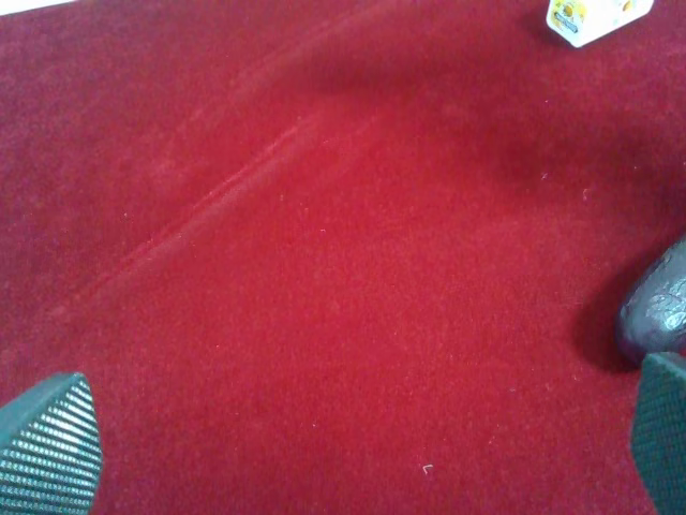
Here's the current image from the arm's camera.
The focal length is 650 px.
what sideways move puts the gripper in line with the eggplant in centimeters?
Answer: 17 right
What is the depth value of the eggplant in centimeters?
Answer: 36
